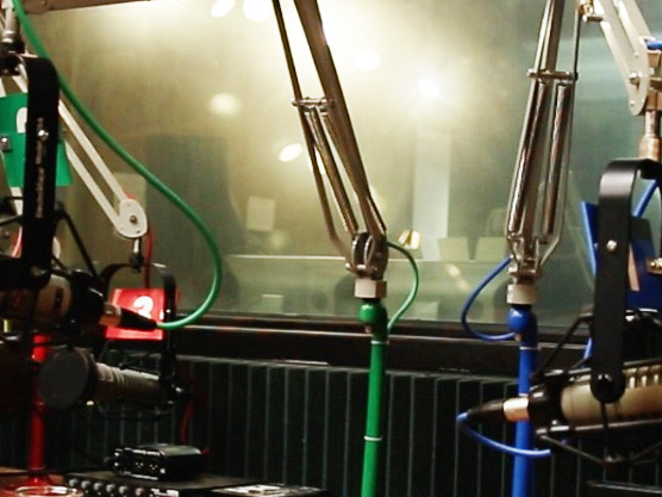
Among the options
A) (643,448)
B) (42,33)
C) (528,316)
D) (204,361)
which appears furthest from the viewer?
(42,33)

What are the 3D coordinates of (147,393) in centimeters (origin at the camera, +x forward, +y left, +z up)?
(191, 29, -23)

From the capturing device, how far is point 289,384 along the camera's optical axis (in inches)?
87.2

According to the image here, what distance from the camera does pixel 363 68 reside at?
243 centimetres

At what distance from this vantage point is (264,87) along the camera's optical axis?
256cm

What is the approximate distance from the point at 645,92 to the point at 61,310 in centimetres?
76

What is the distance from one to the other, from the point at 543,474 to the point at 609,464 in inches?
30.1

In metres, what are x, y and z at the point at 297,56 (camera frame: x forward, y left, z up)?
(2.61, 0.07, 0.40)

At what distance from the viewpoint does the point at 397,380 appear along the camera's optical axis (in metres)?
2.09

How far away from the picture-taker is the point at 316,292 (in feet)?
7.90

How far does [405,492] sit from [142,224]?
0.62 metres

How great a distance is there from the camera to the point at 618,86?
209 centimetres

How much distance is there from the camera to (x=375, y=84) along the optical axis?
2.40m

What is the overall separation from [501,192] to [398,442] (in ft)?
1.62

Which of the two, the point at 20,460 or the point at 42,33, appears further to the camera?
the point at 42,33

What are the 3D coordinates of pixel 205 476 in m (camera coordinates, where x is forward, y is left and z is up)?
(2.00, 0.21, -0.37)

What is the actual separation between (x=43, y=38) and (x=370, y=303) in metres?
1.48

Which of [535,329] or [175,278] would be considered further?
[175,278]

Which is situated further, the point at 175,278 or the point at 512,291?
the point at 175,278

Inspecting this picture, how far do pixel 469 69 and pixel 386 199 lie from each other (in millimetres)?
286

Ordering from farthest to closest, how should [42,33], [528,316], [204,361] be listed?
[42,33] > [204,361] > [528,316]

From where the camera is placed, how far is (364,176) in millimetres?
1789

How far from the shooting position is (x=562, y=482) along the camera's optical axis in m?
1.88
